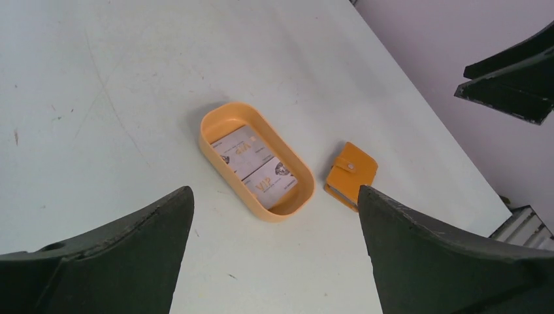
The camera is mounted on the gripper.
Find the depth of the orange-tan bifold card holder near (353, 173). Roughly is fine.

approx. 47 centimeters

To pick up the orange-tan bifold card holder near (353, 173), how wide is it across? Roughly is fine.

approx. 7 centimeters

